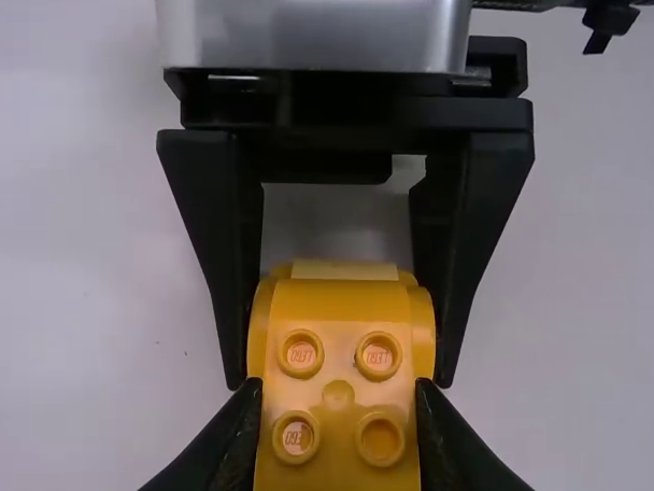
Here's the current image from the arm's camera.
**Question:** Is the distance from the camera to the surface at (446,341) greater than the distance to the studded yellow block at pixel (338,360)?
A. Yes
B. No
**Answer:** A.

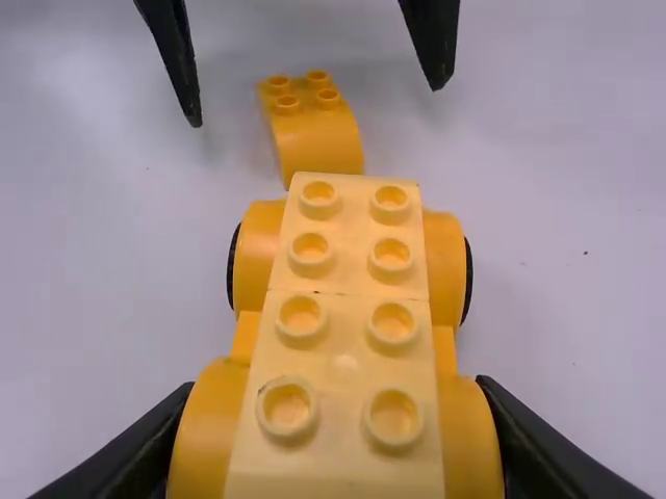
**Question:** Is the distance from the camera to the surface at (321,266) greater than the distance to the surface at (47,149)?
A. Yes
B. No
**Answer:** B.

